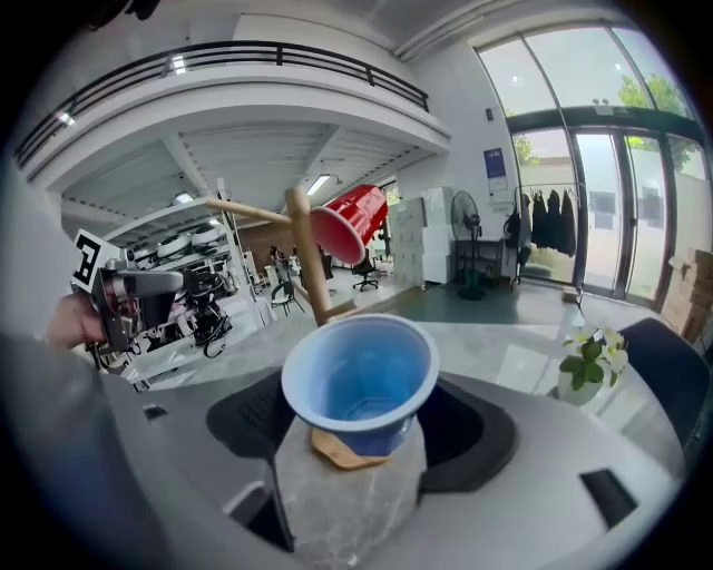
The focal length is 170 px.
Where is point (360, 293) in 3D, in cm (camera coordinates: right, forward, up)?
(0.7, 371.9, -14.9)

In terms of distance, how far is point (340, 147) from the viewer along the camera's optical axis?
7.837 ft

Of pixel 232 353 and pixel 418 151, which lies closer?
pixel 232 353

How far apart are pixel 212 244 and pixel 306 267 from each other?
1.471 m

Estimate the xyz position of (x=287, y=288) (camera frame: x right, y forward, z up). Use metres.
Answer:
(-1.386, 3.070, -0.042)

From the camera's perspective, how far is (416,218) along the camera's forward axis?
2.925m

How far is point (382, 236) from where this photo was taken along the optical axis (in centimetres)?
480.9

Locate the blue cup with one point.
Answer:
(360, 383)

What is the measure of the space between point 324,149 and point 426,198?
6.188 ft

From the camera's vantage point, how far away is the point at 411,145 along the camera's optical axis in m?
2.584

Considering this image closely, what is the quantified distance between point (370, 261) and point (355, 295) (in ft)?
3.503

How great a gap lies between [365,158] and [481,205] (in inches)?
96.08

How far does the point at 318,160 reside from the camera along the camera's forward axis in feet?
7.838

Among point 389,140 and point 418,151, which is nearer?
point 389,140

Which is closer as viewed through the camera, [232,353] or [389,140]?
[232,353]

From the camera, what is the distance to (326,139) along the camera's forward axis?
72.98 inches

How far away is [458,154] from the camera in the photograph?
218.1 cm

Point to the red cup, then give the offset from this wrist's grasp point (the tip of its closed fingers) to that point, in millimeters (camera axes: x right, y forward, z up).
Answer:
(348,224), offset (-3, 32, 107)

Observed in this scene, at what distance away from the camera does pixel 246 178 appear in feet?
8.411
